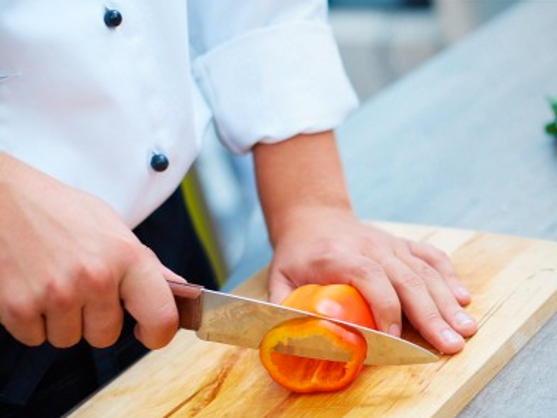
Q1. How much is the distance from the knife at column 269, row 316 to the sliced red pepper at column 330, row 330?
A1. approximately 1.9 in

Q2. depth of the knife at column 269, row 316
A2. approximately 45.4 in

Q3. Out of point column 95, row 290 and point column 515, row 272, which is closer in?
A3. point column 95, row 290

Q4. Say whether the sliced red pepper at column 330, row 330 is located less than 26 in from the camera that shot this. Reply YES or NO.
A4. NO

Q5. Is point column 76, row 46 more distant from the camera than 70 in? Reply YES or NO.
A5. NO

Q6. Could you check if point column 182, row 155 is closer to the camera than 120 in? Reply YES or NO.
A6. YES

